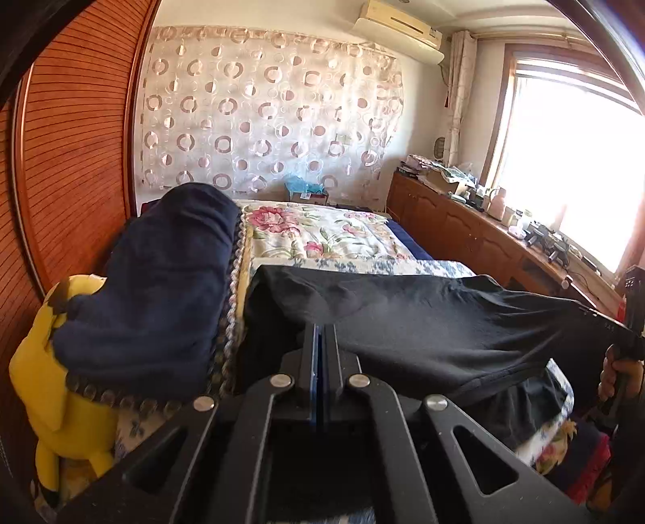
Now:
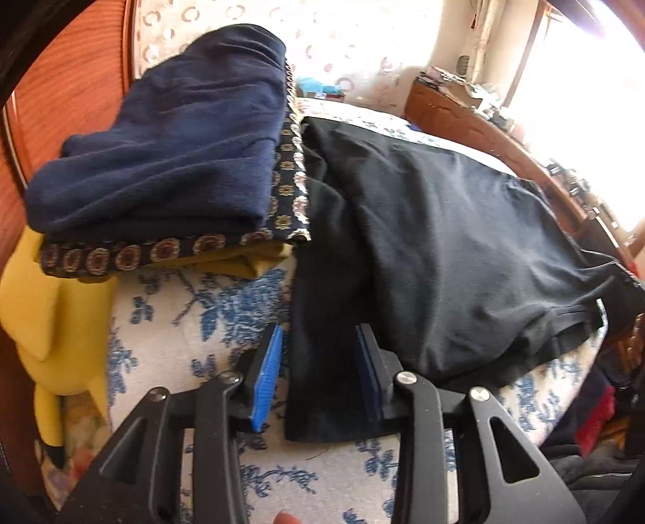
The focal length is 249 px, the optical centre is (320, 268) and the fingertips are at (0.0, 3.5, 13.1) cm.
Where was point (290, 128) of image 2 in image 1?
[227, 315]
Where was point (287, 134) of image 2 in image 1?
[223, 323]
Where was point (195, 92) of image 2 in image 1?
[161, 273]
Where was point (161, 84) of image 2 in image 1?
[137, 253]
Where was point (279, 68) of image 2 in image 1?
[226, 244]
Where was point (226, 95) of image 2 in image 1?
[182, 282]
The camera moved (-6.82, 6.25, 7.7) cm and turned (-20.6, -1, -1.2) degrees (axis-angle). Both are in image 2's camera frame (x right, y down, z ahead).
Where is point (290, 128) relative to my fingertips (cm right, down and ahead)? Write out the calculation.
Same point in image 1: (227, 315)
Lens distortion: too large to triangulate
Estimated depth ≈ 16.3 cm
Right of the camera ≈ -2.2 cm
Down from the camera ≈ -10.4 cm
From the fingertips = (right, down, depth) − fingertips = (-2.2, -10.4, 16.3) − (0.0, 3.5, 13.1) = (-2.2, -13.9, 3.2) cm
If I closed now, would that point be between the fingertips? no
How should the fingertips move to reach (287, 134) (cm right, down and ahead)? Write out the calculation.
Same point in image 1: (223, 323)
Lens distortion: too large to triangulate
Estimated depth ≈ 15.8 cm
Right of the camera ≈ -2.3 cm
Down from the camera ≈ -9.6 cm
From the fingertips = (right, down, depth) − fingertips = (-2.3, -9.6, 15.8) − (0.0, 3.5, 13.1) = (-2.3, -13.1, 2.7) cm
If I closed now, would that point be between the fingertips? no
